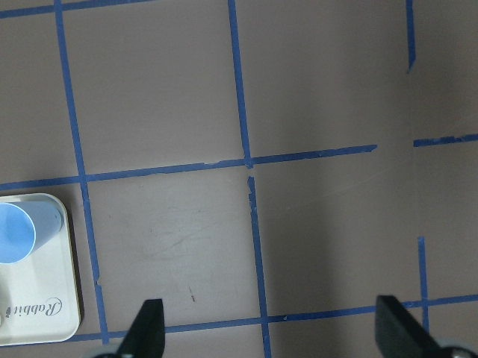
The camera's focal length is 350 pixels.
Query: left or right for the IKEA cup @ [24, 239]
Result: I'm going with left.
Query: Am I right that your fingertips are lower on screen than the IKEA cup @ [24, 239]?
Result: Yes.
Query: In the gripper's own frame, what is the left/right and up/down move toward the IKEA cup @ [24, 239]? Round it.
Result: Go 30 centimeters to the left and 5 centimeters down.
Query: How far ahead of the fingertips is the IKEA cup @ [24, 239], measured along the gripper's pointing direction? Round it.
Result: Close to 29 centimeters.
